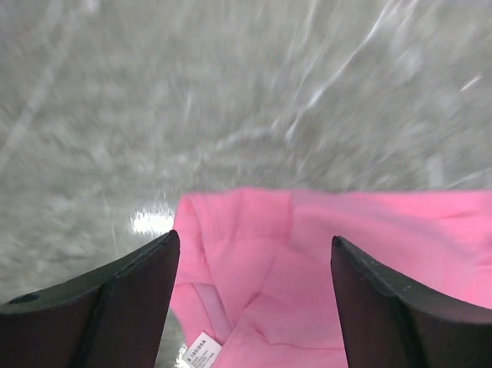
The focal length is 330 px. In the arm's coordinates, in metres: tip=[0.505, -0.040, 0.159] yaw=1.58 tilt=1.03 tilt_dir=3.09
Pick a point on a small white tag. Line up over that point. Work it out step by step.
Small white tag: at (200, 356)
Where the gripper would land: (243, 246)
Gap right in the picture ≈ -0.034 m
Gap up in the picture ≈ -0.092 m
Picture right, in the arm's axes = (cos(yaw), sin(yaw)) = (cos(1.58), sin(1.58)) = (-0.009, 1.000)
Picture up, in the arm's axes = (-sin(yaw), cos(yaw)) = (-1.000, -0.009)
Move = gap right × picture right + gap up × picture up = -0.034 × (-0.009, 1.000) + (-0.092) × (-1.000, -0.009) = (0.092, -0.033) m
Target = tip + move = (0.505, -0.040) + (0.092, -0.033) = (0.597, -0.073) m
Length of the move = √(0.092² + (-0.033)²) = 0.098 m
Already lined up (within 0.02 m)? 0.098 ≥ 0.02, so no
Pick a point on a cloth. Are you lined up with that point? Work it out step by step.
Cloth: at (254, 288)
Where the gripper would land: (243, 246)
Gap right in the picture ≈ 0.011 m
Gap up in the picture ≈ -0.036 m
Picture right, in the arm's axes = (cos(yaw), sin(yaw)) = (cos(1.58), sin(1.58)) = (-0.009, 1.000)
Picture up, in the arm's axes = (-sin(yaw), cos(yaw)) = (-1.000, -0.009)
Move = gap right × picture right + gap up × picture up = 0.011 × (-0.009, 1.000) + (-0.036) × (-1.000, -0.009) = (0.036, 0.011) m
Target = tip + move = (0.505, -0.040) + (0.036, 0.011) = (0.541, -0.029) m
Length of the move = √(0.036² + 0.011²) = 0.038 m
Lined up (within 0.02 m)? 0.038 ≥ 0.02, so no
